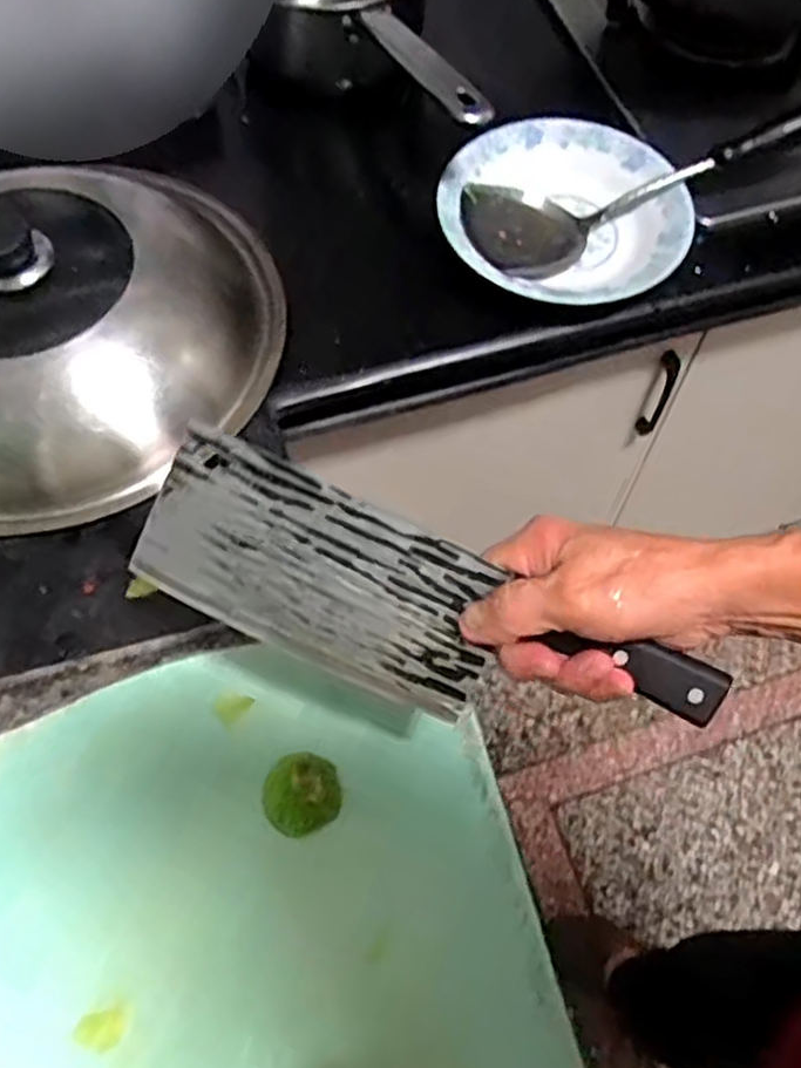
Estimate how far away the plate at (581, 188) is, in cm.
65.9
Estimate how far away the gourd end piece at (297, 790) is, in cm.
45.5
